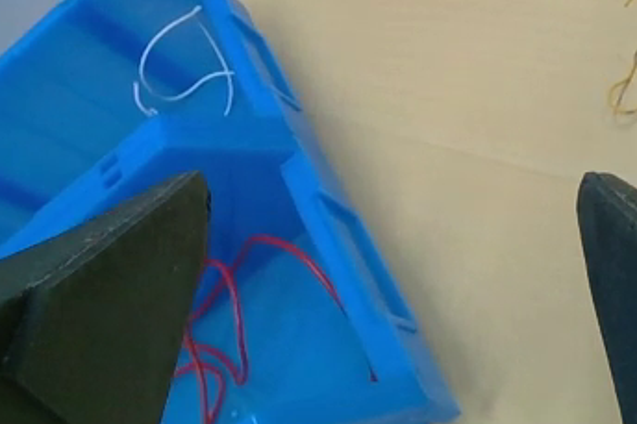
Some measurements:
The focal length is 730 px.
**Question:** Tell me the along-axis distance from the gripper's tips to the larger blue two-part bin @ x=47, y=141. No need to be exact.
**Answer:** About 0.19 metres along the axis.

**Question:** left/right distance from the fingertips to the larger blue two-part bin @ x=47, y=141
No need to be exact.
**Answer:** That's 0.23 metres left.

